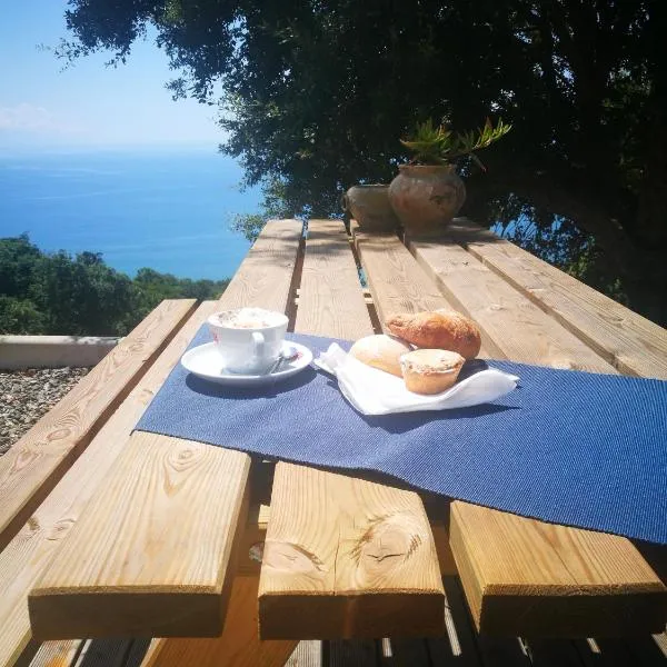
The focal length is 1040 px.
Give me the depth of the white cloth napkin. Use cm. 121.1 centimetres
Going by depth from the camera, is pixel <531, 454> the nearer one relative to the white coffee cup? yes
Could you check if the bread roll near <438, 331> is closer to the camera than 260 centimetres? yes
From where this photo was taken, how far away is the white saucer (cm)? 126.0 centimetres
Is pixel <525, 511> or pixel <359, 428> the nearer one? pixel <525, 511>
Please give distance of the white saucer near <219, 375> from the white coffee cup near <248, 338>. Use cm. 5.6 centimetres
